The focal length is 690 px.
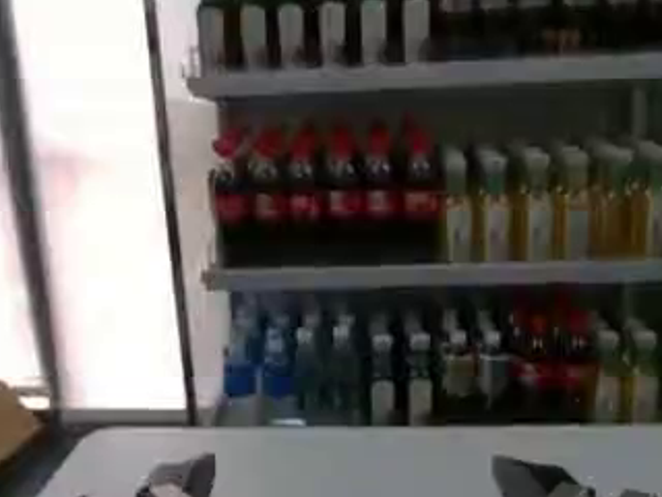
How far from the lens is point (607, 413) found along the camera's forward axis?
1317 mm

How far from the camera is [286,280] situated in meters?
1.297

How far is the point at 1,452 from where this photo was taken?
185.5cm

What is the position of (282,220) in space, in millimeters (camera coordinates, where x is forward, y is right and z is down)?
(1299, -92, -51)

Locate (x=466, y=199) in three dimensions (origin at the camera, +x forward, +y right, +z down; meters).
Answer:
(1.278, 0.249, -0.088)

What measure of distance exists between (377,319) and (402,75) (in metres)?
0.493

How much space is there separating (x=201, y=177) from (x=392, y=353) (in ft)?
1.683

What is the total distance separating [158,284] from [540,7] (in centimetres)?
128.9

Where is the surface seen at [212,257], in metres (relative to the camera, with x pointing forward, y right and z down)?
(1.372, -0.239, 0.020)

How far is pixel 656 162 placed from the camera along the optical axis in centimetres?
124.6

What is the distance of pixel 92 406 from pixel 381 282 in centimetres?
127.0

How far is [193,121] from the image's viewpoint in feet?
4.504

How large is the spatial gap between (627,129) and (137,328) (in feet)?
4.716

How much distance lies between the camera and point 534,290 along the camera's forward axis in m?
1.452

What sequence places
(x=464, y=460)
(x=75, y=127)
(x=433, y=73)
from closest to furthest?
(x=464, y=460) → (x=433, y=73) → (x=75, y=127)

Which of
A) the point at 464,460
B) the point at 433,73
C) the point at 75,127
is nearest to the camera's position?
the point at 464,460

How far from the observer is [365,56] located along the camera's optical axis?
1.260 meters

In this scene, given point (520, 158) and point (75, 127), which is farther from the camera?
point (75, 127)

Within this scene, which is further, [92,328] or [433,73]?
[92,328]

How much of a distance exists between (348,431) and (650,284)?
1066mm

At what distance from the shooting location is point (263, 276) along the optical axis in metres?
1.294

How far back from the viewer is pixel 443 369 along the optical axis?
1.335 m

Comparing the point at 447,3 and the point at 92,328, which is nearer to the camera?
the point at 447,3
